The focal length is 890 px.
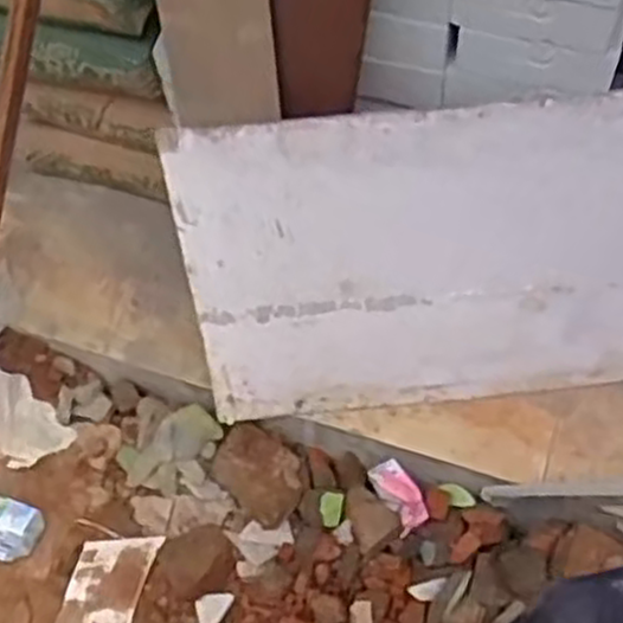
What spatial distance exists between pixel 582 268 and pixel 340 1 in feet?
1.867

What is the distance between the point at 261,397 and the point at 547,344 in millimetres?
487

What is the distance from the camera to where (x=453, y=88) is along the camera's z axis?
4.128 feet

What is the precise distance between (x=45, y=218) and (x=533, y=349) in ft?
3.256

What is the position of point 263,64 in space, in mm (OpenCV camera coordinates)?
(-60, -311, 1126)

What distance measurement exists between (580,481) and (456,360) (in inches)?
10.85

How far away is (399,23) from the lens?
1.174m

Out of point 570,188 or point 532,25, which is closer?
point 532,25

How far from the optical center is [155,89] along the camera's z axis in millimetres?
1461

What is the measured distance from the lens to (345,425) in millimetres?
1538

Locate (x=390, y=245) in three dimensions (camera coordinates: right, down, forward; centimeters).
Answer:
(11.7, -9.7, 131.8)

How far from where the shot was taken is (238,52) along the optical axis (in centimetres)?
111.6

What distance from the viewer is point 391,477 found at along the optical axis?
1507 millimetres

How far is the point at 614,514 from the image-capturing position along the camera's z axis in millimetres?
1414

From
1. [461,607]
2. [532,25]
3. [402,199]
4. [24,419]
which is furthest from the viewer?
[24,419]

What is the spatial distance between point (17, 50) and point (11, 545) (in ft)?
2.544

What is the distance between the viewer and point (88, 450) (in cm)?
155.1

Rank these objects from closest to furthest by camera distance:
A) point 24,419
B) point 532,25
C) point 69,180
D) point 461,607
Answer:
point 532,25 < point 461,607 < point 24,419 < point 69,180

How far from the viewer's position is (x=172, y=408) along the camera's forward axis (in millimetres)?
1628

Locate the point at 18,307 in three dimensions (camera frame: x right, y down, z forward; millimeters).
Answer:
(-545, -7, 1670)

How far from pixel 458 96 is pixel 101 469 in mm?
860

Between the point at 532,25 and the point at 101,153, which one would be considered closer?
the point at 532,25

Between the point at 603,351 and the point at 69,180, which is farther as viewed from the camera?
the point at 69,180
